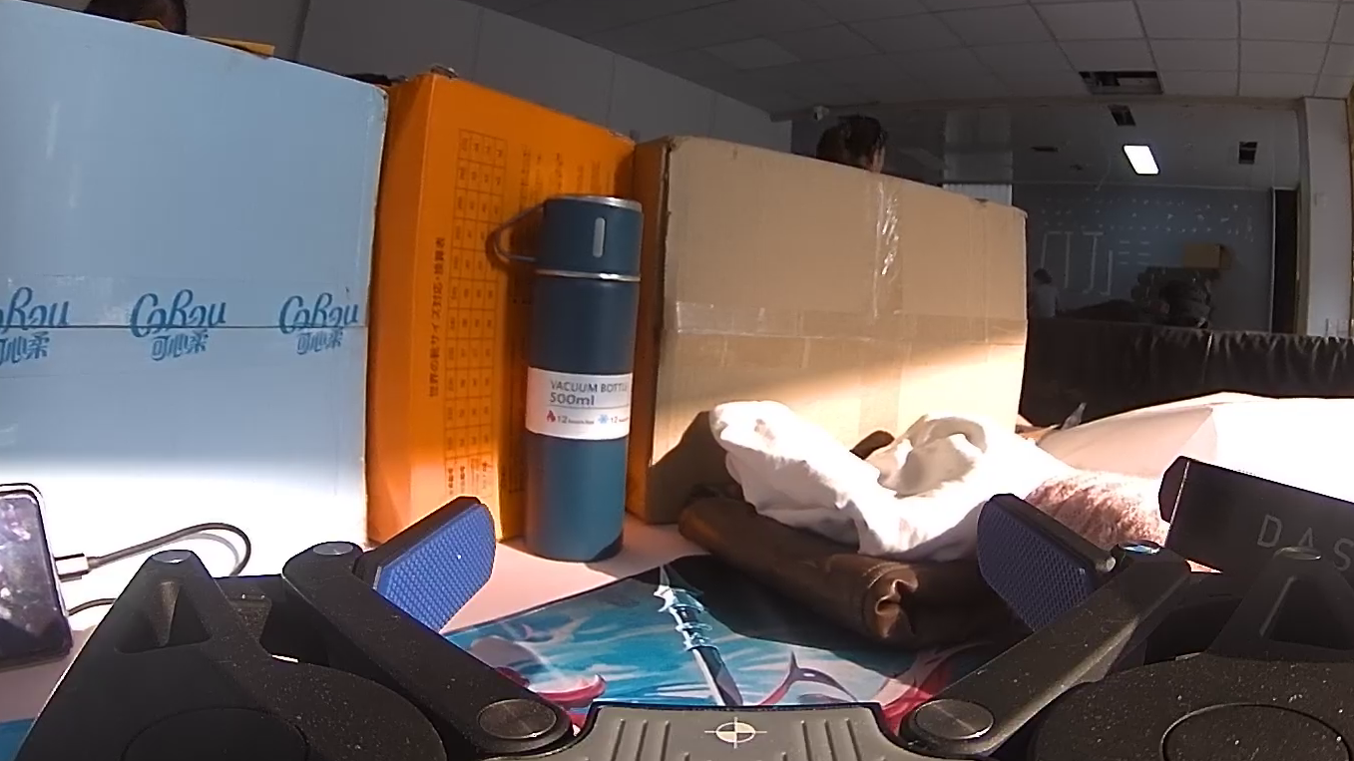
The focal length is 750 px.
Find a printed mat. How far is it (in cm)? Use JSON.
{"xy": [697, 642], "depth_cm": 33.2}
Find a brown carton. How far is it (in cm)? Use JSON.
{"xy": [837, 313], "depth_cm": 59.1}
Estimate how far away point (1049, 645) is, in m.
0.078
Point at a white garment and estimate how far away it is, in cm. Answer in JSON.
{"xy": [837, 483], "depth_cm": 36.8}
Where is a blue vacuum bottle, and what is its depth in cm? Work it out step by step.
Pixel: (578, 383)
Edges: (570, 559), (590, 197)
Size in the image = √((590 - 570)² + (559 - 197)²) = 363 px
Actual size ≈ 22.0 cm
Distance = focal length × actual size / size in the image = 750 × 22.0 / 363 = 45.5 cm
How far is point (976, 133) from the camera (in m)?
5.814
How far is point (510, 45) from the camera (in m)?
4.342
